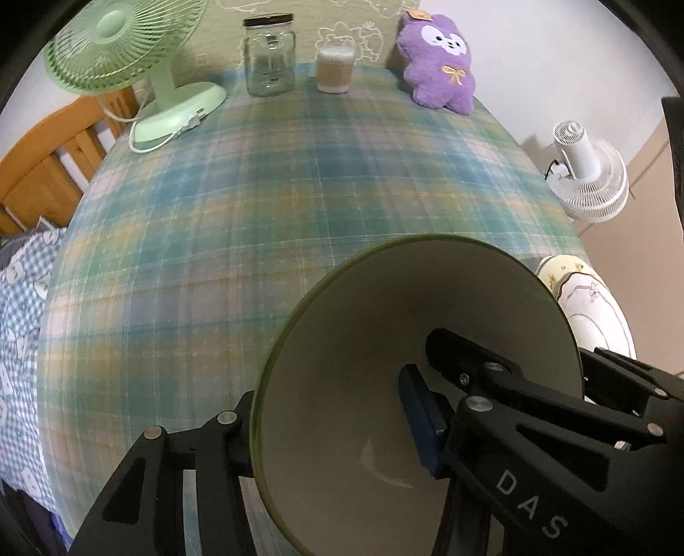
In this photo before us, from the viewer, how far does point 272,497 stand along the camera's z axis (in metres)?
0.053

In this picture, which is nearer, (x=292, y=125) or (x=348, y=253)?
(x=348, y=253)

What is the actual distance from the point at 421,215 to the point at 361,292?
0.172 metres

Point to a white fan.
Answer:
[590,180]

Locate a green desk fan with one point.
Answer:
(124, 47)

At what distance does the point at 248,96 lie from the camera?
11.88 inches

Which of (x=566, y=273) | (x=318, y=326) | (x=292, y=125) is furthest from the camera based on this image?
(x=292, y=125)

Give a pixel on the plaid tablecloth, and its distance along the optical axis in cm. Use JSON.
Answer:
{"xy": [299, 205], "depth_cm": 21.9}

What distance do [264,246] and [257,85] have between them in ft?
0.964

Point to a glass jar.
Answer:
(269,56)

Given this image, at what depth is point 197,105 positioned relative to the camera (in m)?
0.260

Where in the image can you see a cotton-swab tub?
(336,69)

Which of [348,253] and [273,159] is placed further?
[273,159]

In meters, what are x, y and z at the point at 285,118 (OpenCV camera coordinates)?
(-0.077, -0.233, 0.276)

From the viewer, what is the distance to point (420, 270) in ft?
0.313

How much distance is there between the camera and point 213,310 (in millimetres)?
175

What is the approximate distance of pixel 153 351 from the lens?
0.515ft

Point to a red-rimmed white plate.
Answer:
(599, 317)

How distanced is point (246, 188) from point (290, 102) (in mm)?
194

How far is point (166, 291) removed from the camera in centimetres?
17.5

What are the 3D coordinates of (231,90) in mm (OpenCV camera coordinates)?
(-192, -355, 311)

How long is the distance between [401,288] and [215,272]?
15.1 cm

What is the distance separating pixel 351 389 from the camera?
10.7cm
